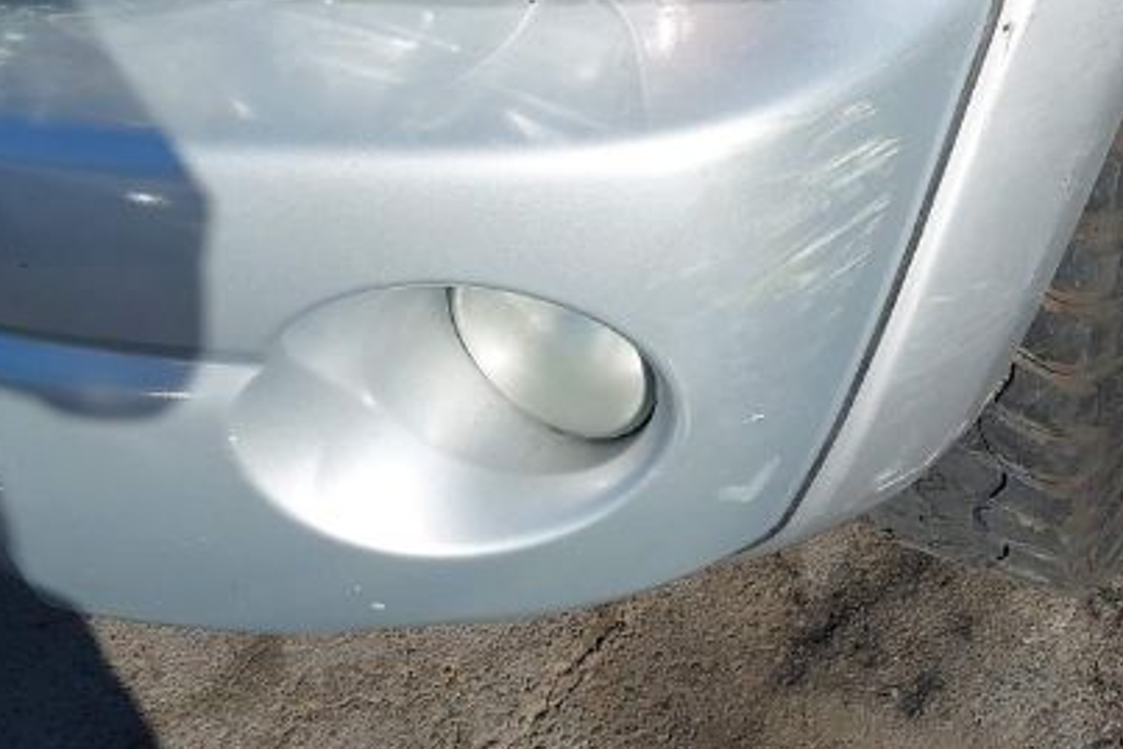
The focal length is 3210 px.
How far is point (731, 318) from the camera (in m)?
1.573
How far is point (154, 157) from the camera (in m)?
1.529
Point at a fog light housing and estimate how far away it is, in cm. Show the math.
Position in the image: (555, 363)
Edges: (447, 299), (647, 419)
Apparent span = √((647 − 447)² + (419 − 299)²) = 233 px
Real span ≈ 12.1 cm
Distance = focal length × real span / apparent span = 3210 × 12.1 / 233 = 166.7 cm
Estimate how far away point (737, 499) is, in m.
1.654
